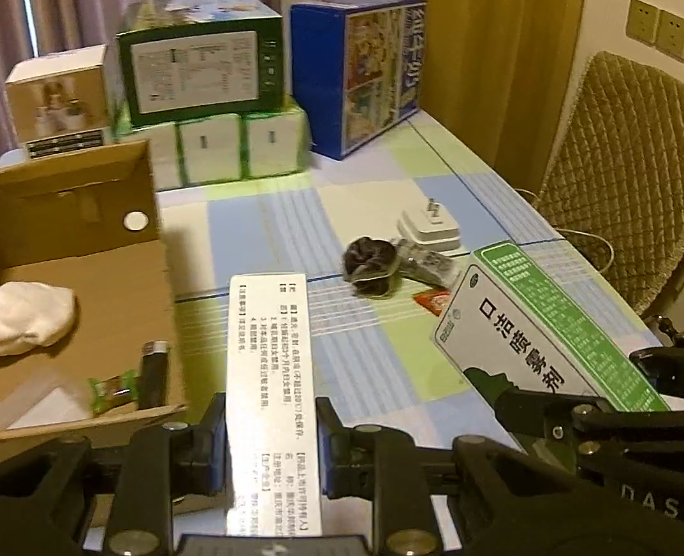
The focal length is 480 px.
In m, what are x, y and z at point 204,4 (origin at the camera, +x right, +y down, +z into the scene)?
(-0.184, -0.396, 0.585)

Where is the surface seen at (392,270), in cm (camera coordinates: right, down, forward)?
(5.1, -0.8, 47.5)

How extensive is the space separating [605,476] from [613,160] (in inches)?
39.20

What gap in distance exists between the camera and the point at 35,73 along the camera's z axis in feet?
1.578

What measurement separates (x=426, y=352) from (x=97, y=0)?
1459mm

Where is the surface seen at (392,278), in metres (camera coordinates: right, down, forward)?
(0.053, 0.001, 0.489)

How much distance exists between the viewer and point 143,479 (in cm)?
7.5

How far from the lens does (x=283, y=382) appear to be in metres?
0.133

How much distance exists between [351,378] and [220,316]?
14.2 cm

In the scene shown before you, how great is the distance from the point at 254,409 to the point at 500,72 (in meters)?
1.036

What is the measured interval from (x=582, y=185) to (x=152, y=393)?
101.1 cm

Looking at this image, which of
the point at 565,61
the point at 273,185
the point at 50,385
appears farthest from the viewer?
the point at 565,61

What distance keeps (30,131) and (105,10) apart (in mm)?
1014

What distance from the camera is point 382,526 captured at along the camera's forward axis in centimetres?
6.6

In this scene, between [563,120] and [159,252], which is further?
[563,120]

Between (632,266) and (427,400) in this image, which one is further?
(632,266)

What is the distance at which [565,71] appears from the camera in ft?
3.332

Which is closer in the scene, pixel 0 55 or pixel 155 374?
pixel 155 374

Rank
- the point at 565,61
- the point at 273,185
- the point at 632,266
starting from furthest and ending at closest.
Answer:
the point at 565,61
the point at 632,266
the point at 273,185

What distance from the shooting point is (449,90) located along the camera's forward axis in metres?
0.931

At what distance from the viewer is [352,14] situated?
572 mm

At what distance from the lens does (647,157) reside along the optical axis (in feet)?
2.680

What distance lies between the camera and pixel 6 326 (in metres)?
0.354
